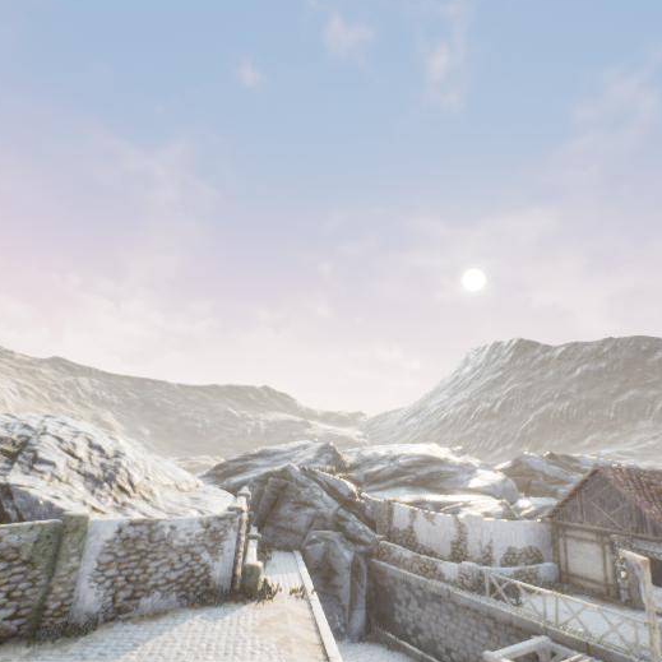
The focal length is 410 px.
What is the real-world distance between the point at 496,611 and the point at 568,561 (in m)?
6.30

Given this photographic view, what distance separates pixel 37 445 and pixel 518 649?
2179 centimetres

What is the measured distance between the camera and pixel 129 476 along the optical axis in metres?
21.4

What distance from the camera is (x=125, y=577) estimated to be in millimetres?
13334

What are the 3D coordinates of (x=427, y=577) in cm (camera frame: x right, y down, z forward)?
(483, 1231, 1987)

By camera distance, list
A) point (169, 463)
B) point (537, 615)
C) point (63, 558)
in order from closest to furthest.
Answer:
1. point (63, 558)
2. point (537, 615)
3. point (169, 463)

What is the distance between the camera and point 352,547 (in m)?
23.3

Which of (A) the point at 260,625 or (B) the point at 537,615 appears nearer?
(A) the point at 260,625

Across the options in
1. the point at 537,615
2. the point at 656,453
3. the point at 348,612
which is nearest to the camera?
the point at 537,615

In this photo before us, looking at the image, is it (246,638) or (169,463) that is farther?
(169,463)

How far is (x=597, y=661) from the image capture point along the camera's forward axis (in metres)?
12.6

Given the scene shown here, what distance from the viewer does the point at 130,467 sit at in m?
22.2

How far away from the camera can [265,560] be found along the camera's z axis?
66.9 feet

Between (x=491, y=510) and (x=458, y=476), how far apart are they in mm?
10357

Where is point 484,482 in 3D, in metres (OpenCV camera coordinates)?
(12.78, 12.83, 33.49)

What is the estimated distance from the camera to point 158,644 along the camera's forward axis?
37.8 feet

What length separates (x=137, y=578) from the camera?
13559 millimetres

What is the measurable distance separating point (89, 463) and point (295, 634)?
45.9ft

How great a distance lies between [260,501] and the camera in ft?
87.2

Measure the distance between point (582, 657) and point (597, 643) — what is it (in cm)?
94

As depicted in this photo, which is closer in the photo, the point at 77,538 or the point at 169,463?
the point at 77,538

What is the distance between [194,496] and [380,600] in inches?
470

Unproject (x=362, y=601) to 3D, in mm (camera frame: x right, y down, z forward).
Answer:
(1698, 14339, 21120)
